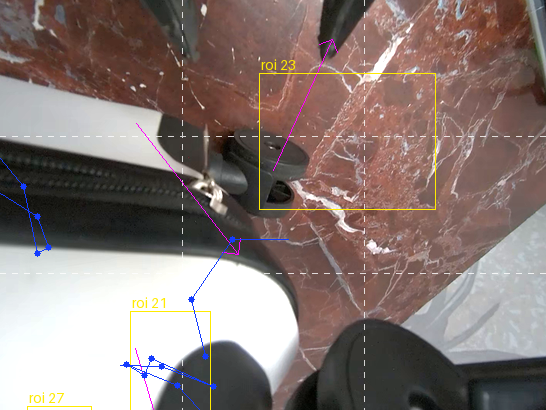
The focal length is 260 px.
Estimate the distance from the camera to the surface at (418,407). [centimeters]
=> 7.8 centimetres
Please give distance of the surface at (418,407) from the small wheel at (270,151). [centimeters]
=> 13.7 centimetres
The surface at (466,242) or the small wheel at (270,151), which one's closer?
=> The small wheel at (270,151)
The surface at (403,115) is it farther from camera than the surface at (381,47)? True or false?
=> True
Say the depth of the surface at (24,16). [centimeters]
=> 13.2 centimetres
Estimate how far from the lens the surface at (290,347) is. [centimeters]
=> 8.9 centimetres
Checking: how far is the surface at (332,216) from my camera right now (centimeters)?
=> 28.8 centimetres
